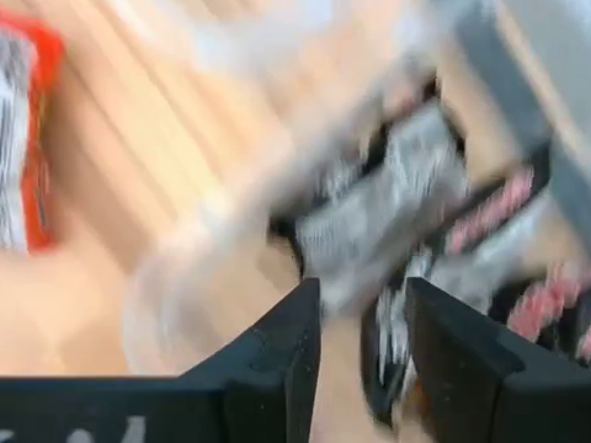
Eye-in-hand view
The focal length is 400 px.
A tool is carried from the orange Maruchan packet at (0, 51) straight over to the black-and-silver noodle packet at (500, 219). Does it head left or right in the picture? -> right
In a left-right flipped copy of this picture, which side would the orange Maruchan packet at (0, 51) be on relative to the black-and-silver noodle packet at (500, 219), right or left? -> right
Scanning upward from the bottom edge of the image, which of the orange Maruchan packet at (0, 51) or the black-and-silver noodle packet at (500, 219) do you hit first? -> the black-and-silver noodle packet
